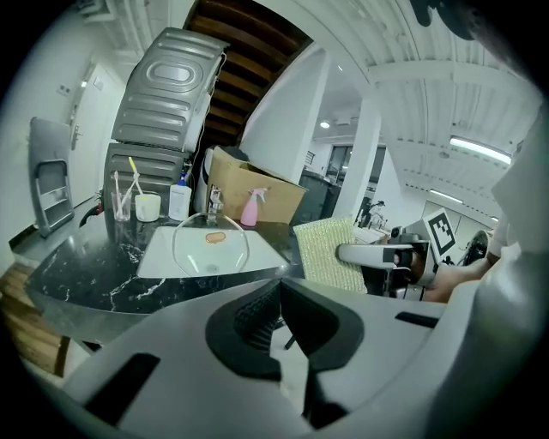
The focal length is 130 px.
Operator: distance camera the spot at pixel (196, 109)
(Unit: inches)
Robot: 23.0 inches.
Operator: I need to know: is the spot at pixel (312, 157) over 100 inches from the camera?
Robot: Yes.
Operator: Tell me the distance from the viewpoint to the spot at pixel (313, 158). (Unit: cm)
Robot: 536.8 centimeters.
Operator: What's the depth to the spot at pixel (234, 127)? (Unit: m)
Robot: 1.974 meters.
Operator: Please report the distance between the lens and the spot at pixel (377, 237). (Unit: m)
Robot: 1.990 meters.
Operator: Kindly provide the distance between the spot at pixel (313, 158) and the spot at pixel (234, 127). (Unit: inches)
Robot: 168.6 inches.
